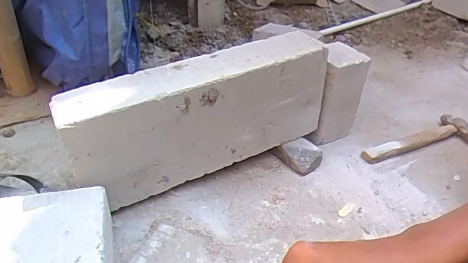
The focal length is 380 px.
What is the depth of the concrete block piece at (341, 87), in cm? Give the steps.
Edges: (343, 43), (321, 145)
True span ≈ 23.3 cm
Span in the image = sqrt((343 - 321)^2 + (145 - 43)^2) = 104 px
Distance = focal length * true span / span in the image = 380 * 23.3 / 104 = 85.1 cm
